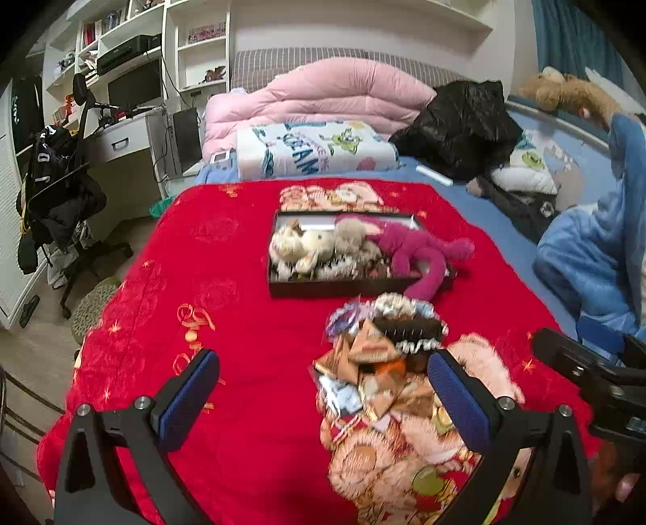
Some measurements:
For the folded pink duvet @ column 323, row 93 and the red teddy-bear blanket @ column 242, row 323, which is farther from the camera?

folded pink duvet

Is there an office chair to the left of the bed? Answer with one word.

Yes

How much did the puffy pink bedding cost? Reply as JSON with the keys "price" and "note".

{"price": null, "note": "The photo can't show what the bedding cost."}

Report the depth value at the spot at pixel column 389, row 426. Give it in cm. Just the number.

22.9

What's the distance from my viewpoint to the cartoon-print pillow @ column 311, row 150 in cm? Just the number.

75.7

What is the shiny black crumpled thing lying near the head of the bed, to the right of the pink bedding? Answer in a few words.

A black plastic bag

Camera-to-spot at pixel column 506, row 340 range in cm? Just the number.

31.5

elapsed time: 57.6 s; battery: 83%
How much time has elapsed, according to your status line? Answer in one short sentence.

The elapsed time is 57.6 s.

